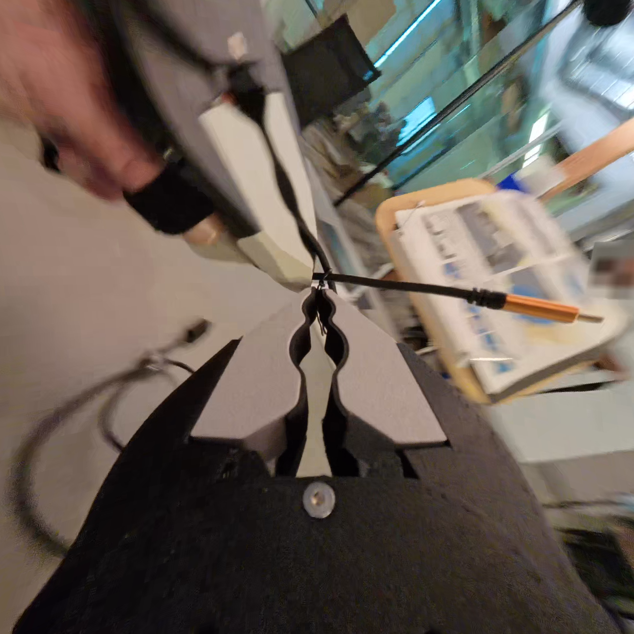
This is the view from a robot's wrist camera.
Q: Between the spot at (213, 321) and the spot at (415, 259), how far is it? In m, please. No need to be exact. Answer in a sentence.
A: It comes to 0.28 metres.
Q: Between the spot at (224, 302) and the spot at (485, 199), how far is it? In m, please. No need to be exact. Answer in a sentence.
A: It comes to 0.45 metres.
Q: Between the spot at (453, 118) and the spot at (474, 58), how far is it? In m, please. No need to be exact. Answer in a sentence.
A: It comes to 0.83 metres.
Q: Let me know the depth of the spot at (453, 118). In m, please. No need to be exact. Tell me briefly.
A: About 4.36 metres from the camera.
